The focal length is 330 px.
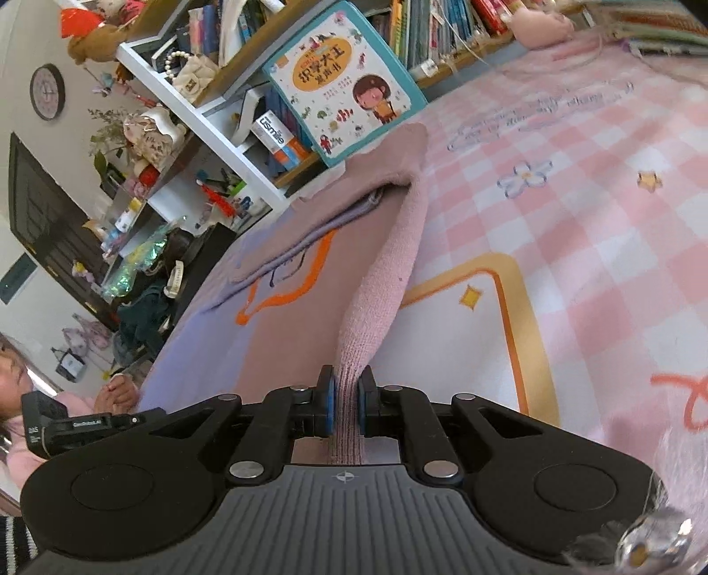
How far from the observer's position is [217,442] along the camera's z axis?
0.067m

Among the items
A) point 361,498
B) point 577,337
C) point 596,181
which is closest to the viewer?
point 361,498

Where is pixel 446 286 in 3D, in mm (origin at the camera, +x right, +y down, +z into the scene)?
(59, -5, 180)

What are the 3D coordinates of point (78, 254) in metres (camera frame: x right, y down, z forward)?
(-1.726, -0.265, 1.654)

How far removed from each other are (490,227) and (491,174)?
6.6 cm

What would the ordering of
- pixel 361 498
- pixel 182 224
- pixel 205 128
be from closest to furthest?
pixel 361 498 → pixel 205 128 → pixel 182 224

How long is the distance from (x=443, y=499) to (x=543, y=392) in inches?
3.13

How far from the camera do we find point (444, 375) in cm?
14.1

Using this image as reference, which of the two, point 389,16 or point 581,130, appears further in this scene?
point 389,16

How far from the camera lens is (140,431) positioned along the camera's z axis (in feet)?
0.205

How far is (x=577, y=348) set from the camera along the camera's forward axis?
0.102 metres

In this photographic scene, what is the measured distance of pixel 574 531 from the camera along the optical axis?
32mm

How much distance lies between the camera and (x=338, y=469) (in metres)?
0.056

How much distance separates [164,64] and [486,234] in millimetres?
809

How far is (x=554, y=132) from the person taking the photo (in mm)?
198

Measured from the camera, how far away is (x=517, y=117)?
10.07 inches

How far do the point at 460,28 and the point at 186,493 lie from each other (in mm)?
738

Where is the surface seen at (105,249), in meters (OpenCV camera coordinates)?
(-1.037, -0.199, 1.176)

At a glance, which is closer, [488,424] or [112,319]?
[488,424]

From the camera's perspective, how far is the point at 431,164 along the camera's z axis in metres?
0.315

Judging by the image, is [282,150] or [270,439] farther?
[282,150]

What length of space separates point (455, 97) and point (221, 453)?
555 millimetres

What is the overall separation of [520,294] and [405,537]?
0.130 m
